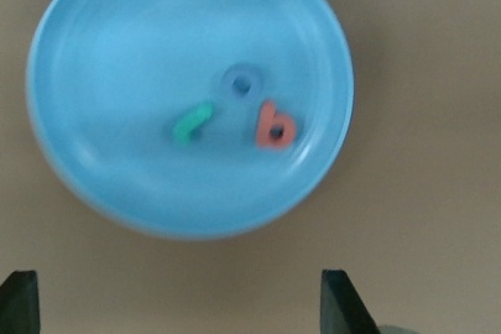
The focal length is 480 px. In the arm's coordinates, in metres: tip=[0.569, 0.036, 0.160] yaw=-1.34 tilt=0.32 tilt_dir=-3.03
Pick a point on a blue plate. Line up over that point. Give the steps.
Blue plate: at (189, 74)
Where the gripper would land: (204, 98)
Offset right in the picture ≈ -0.008 m
Offset up in the picture ≈ 0.016 m
Picture right, in the arm's axes = (cos(yaw), sin(yaw)) = (cos(-1.34), sin(-1.34)) = (0.229, -0.973)
Picture up, in the arm's axes = (-sin(yaw), cos(yaw)) = (0.973, 0.229)
Move = offset right × picture right + offset up × picture up = -0.008 × (0.229, -0.973) + 0.016 × (0.973, 0.229) = (0.014, 0.011) m
Target = tip + move = (0.569, 0.036) + (0.014, 0.011) = (0.583, 0.047) m
Distance to move = √(0.014² + 0.011²) = 0.018 m
Lined up before moving (within 0.02 m)? 0.018 < 0.02, so yes
